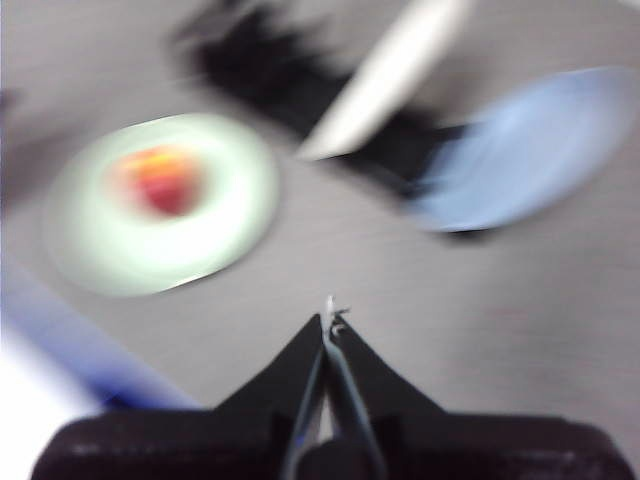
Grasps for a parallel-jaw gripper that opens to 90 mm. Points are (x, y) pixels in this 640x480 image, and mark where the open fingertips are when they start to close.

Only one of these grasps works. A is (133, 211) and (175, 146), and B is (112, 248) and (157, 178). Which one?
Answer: A

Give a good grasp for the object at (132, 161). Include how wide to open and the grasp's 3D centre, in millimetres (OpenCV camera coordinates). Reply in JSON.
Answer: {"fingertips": [[115, 172], [201, 191]], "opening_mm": 89, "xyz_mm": [-175, -58, 466]}

